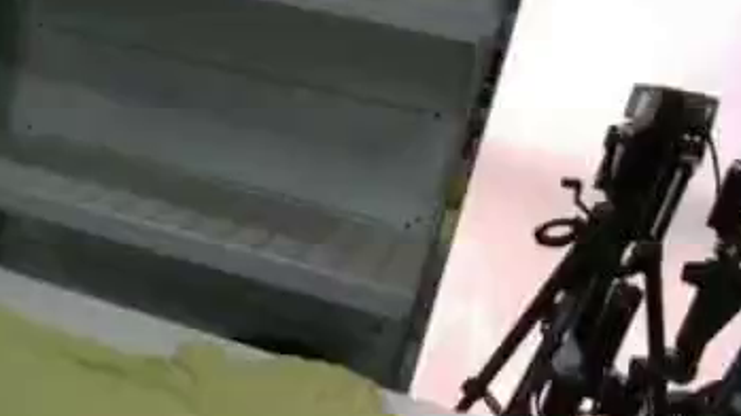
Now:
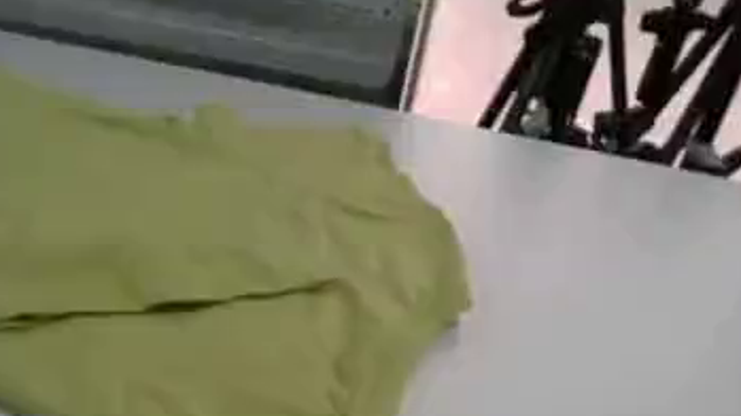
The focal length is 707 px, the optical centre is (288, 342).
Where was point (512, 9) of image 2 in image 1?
[541, 238]
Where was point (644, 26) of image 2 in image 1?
[684, 277]
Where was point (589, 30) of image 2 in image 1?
[627, 281]
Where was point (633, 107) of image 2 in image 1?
[673, 354]
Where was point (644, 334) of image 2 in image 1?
out of view
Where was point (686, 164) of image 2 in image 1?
out of view
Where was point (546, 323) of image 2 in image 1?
out of view
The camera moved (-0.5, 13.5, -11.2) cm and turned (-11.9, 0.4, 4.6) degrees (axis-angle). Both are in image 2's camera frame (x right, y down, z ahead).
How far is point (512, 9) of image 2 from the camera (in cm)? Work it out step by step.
Match in image 1: (541, 238)
Lens distortion: small
Corrected for the turn = (541, 238) rotated by (11.9, -0.4, -4.6) degrees = (534, 60)
Disparity in y = 60 − 9 = 51 px
Pixels from centre = 60 − 342 = -282 px
Depth = (focal length × move down − pixels from centre × move ahead) / disparity = (707 × 13.5 − (-282) × (-11.2)) / 51 = (9544.5 − 3158.4) / 51 = 6386.1 / 51 = 125.2 cm
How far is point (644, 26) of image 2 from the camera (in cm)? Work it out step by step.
Match in image 1: (684, 277)
Lens distortion: small
Corrected for the turn = (684, 277) rotated by (11.9, -0.4, -4.6) degrees = (683, 91)
Disparity in y = 91 − 26 = 65 px
Pixels from centre = 91 − 342 = -251 px
Depth = (focal length × move down − pixels from centre × move ahead) / disparity = (707 × 13.5 − (-251) × (-11.2)) / 65 = (9544.5 − 2811.2) / 65 = 6733.3 / 65 = 103.6 cm
